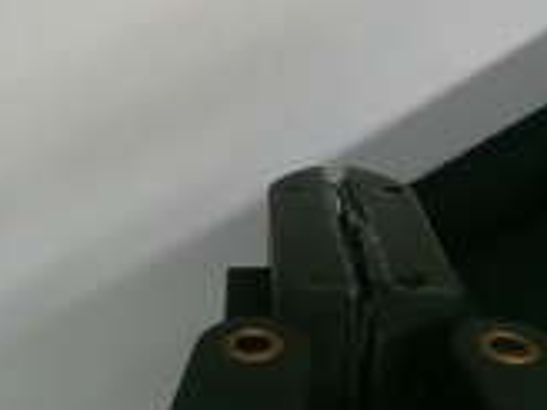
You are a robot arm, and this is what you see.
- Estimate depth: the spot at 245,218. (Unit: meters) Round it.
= 0.21
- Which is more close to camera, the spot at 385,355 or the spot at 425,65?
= spot at 385,355
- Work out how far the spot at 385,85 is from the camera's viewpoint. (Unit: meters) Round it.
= 0.23
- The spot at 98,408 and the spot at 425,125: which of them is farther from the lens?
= spot at 425,125
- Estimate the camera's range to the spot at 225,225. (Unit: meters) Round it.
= 0.21
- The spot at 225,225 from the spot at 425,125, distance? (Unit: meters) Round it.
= 0.07
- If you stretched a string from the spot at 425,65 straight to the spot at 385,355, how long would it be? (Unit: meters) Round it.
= 0.17
